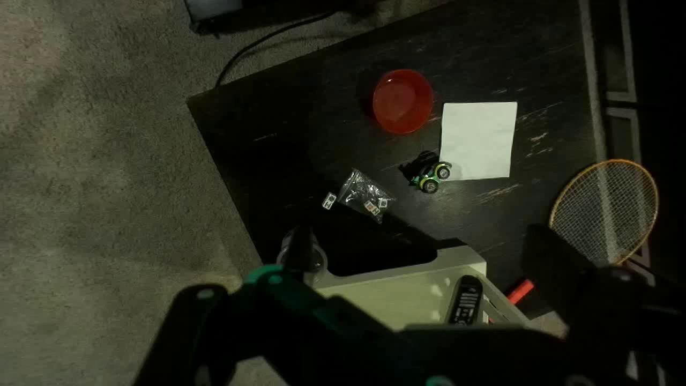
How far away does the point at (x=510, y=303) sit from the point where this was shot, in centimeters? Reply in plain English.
From the lens, the point at (x=510, y=303) is about 75.8 centimeters away.
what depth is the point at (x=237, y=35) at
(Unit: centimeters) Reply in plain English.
The estimated depth of the point at (x=237, y=35) from the camera is 109.9 centimeters.
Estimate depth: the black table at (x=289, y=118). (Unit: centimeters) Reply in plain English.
The black table at (x=289, y=118) is at a depth of 78.4 centimeters.
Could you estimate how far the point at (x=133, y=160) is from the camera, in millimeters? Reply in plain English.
The point at (x=133, y=160) appears at a camera distance of 1167 millimeters.
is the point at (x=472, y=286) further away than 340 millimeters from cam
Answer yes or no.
yes
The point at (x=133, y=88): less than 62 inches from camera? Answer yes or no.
yes
